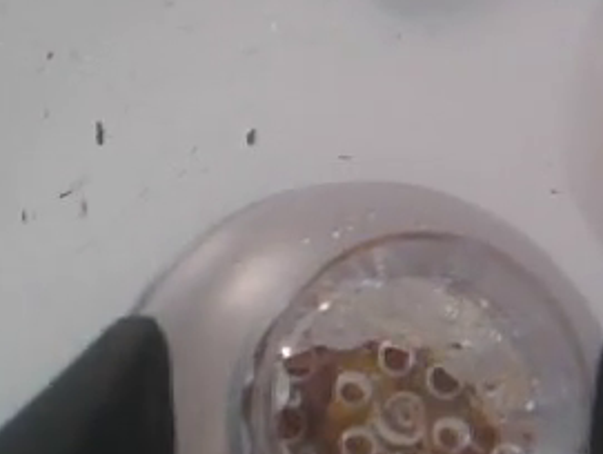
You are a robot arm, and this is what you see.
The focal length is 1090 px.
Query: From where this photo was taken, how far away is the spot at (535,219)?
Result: Around 35.4 centimeters.
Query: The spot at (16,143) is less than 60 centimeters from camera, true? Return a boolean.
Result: True
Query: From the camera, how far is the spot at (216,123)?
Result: Around 37.5 centimeters.
